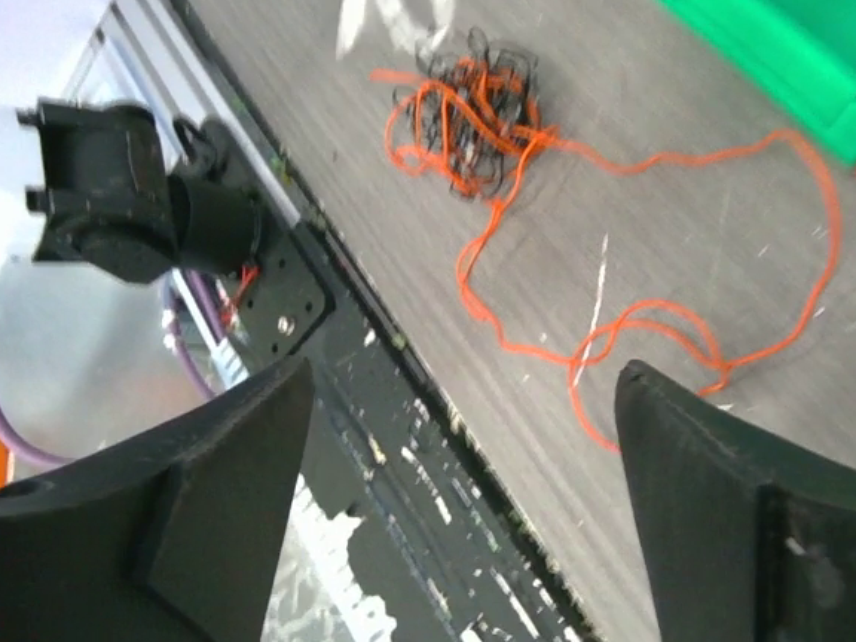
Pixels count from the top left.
Prompt: From the wrist camera, does the green plastic bin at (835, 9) show up left or right of the gripper?
Response: Right, that's it.

Prompt: what is distance of the green plastic bin to the camera
Response: Close to 27.2 cm.

